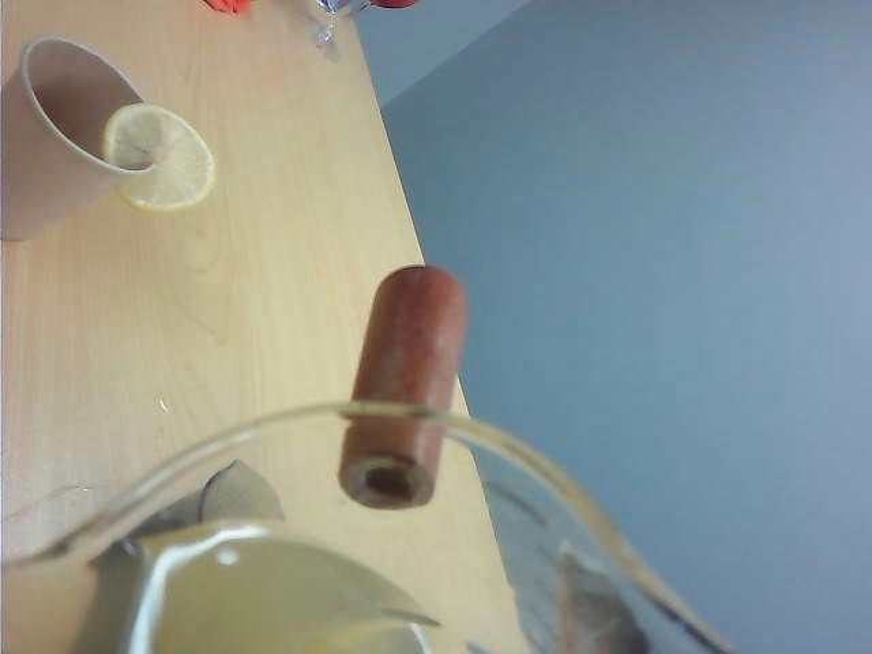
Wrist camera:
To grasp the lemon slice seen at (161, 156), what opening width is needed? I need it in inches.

2.3 in

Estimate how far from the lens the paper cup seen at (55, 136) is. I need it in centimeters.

28.0 cm

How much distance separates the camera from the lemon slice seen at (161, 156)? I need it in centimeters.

33.0 cm

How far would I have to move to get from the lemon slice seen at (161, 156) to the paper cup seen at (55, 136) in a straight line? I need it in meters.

0.056 m

